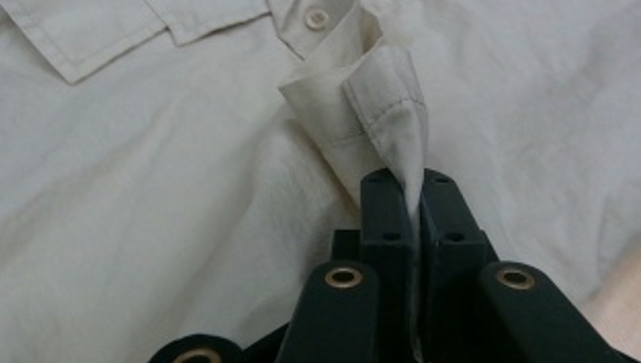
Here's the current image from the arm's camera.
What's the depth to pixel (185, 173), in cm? Pixel (185, 173) sits about 15.4 cm away.
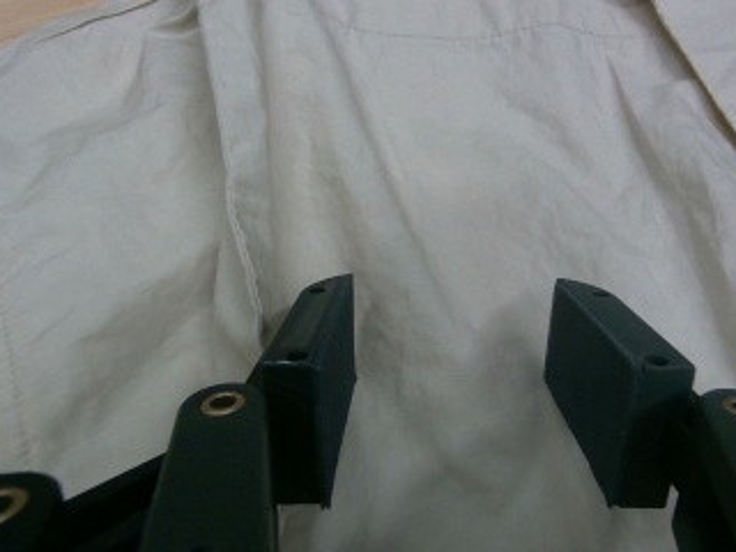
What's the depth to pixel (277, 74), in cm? Pixel (277, 74) sits about 13.8 cm away.
